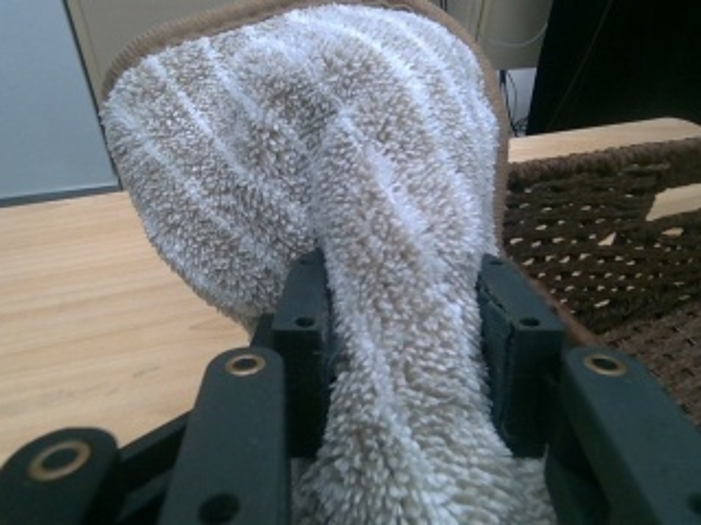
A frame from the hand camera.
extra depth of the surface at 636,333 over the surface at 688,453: 22.5 centimetres
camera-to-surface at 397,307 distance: 8.6 centimetres
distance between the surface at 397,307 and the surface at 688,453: 4.6 centimetres
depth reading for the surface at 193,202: 12.6 centimetres
